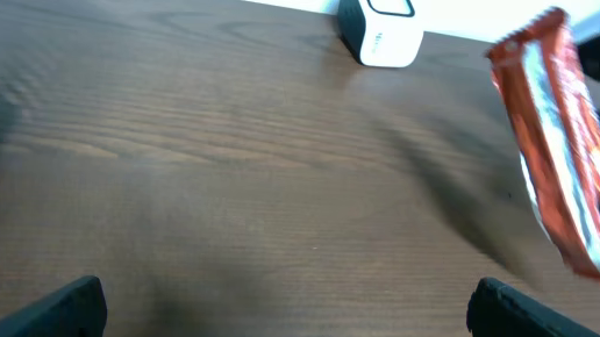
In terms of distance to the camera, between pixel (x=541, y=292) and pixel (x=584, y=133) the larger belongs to pixel (x=541, y=292).
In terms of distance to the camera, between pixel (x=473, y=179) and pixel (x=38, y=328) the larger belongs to pixel (x=473, y=179).
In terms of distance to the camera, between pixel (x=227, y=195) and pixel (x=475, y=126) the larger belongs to pixel (x=475, y=126).
